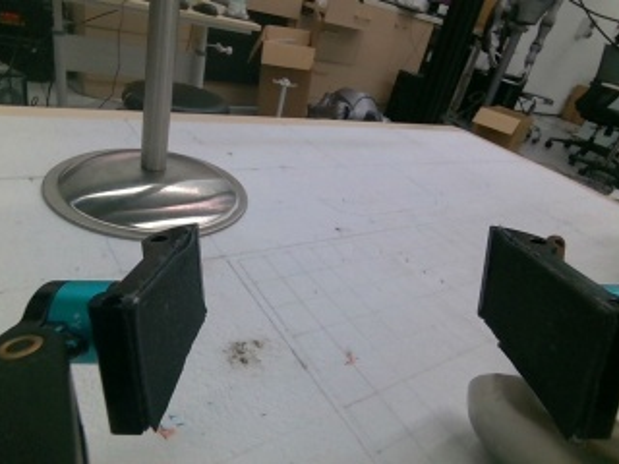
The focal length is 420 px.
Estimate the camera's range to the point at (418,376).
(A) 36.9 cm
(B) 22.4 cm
B
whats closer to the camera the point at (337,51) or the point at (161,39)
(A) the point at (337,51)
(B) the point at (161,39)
B
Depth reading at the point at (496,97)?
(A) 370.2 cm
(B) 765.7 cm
A
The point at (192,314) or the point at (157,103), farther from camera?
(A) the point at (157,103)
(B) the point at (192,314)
A
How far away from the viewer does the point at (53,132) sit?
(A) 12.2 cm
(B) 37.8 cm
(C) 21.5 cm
B
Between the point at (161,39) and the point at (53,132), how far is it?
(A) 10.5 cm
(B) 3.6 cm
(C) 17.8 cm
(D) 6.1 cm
C
